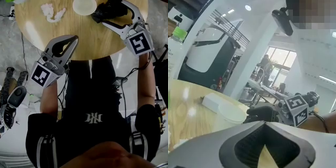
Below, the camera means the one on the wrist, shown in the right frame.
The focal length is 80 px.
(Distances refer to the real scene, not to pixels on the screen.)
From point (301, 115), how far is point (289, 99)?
0.06 metres

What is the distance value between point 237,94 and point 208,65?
70.2 centimetres

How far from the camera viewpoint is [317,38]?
177.9 cm

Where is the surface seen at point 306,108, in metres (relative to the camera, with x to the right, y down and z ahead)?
(0.159, 0.076, 0.200)

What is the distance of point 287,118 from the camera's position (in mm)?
218

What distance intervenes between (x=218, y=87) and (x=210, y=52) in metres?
0.66

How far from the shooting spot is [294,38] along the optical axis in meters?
2.32

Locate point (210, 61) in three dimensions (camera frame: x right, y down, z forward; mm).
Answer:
(-705, -368, 1273)

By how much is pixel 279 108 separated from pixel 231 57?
1.45 metres

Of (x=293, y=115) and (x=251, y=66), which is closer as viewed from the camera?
(x=293, y=115)

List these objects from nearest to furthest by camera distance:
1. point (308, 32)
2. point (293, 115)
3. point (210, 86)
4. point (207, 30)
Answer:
point (293, 115) < point (207, 30) < point (210, 86) < point (308, 32)

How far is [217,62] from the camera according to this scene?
135.8cm

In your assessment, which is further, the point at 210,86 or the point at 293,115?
the point at 210,86

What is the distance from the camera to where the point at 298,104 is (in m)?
0.21

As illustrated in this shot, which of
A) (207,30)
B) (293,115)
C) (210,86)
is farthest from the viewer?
(210,86)

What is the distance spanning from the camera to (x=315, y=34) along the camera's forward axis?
1.71 meters

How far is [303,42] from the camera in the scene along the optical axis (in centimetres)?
237.8

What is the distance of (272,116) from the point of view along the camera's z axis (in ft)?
0.83

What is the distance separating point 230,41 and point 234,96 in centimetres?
98.2

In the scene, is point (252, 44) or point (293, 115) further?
point (252, 44)

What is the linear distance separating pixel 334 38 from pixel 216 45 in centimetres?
293.0

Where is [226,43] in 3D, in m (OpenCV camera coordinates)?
(-0.470, -0.698, 1.319)

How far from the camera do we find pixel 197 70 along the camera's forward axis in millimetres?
1198
